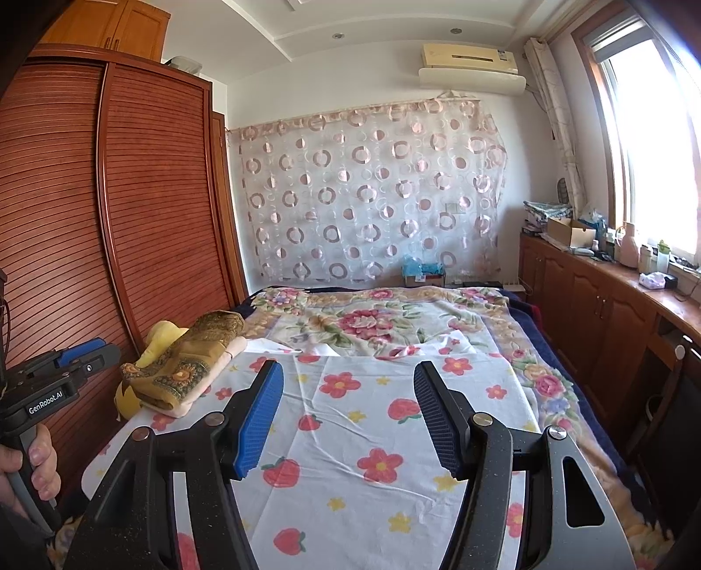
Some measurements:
Between the spot at pixel column 511, row 113 and the brown-gold patterned folded cloth at column 192, row 359, the greater distance from the camera belongs to the spot at pixel column 511, row 113.
Of the spot at pixel column 429, row 259 and the spot at pixel column 466, row 336, the camera is farther from the spot at pixel column 429, row 259.
Looking through the camera, the spot at pixel column 266, row 310 is about 1.4 metres away.
From where the picture was taken, the spot at pixel column 423, row 145 is about 1.8 metres away.
The distance from the camera to the spot at pixel column 247, row 354 is 0.6 metres.
The camera is separated from the spot at pixel column 198, row 112 by 1.0 metres.
